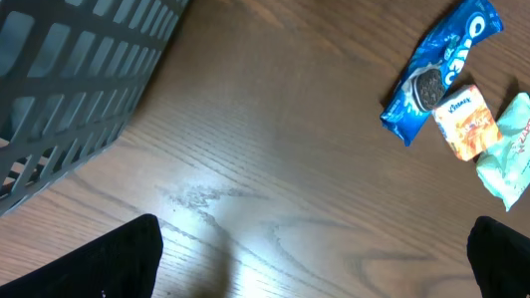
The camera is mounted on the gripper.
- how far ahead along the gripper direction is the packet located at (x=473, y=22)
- 28.2 centimetres.
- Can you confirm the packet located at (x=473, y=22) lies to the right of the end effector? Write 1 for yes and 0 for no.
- 1
